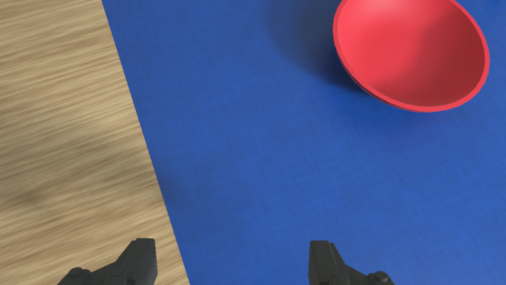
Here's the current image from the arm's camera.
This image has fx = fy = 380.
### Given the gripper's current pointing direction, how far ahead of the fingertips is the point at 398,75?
0.117 m

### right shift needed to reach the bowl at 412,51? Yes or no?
yes

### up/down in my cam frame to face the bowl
up

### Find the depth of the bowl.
0.264 m

